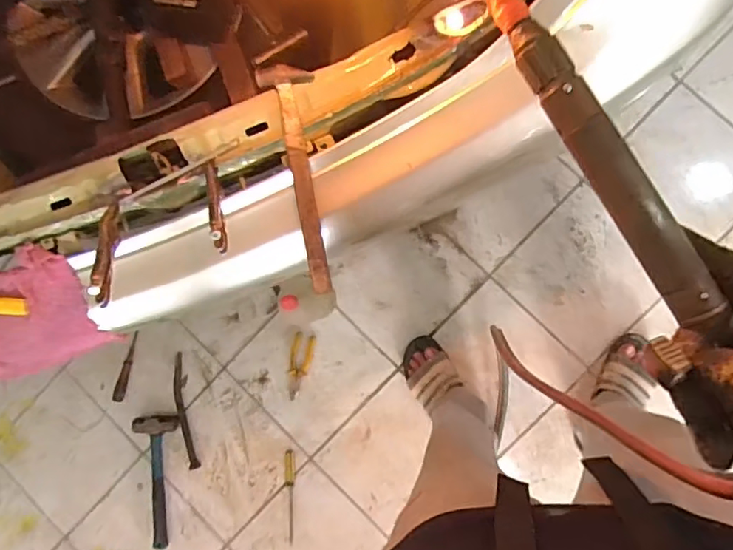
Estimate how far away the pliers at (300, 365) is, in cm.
138.1
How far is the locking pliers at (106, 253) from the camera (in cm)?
66.5
